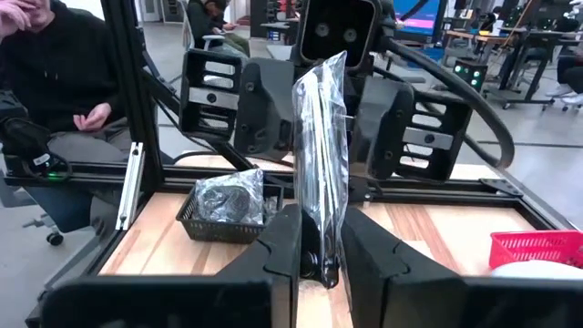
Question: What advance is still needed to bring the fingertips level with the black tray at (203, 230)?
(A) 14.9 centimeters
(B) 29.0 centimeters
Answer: (B)

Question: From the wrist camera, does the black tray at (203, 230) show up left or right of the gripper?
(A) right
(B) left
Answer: (B)

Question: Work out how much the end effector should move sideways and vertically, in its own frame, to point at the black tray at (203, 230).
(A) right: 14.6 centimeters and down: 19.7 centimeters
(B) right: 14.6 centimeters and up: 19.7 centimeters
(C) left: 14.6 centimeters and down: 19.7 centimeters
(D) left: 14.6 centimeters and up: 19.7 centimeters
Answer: (C)

